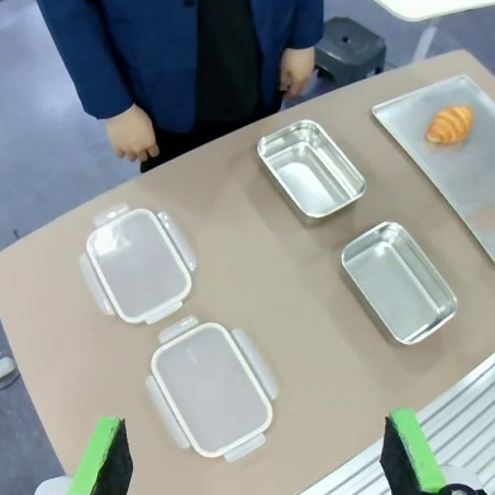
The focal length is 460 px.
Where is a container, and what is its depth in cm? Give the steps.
Position in the image: (317, 180)
Endpoints: (279, 130), (340, 209)
Size in pixels = √((340 - 279)² + (209 - 130)²) = 100 px
True size ≈ 18.0 cm
Distance from the camera = focal length · true size / size in pixels = 460 · 18.0 / 100 = 82.8 cm
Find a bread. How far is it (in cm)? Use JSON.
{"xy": [452, 123], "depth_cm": 81.7}
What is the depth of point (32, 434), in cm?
149.3
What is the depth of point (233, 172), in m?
0.805
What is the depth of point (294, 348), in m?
0.703
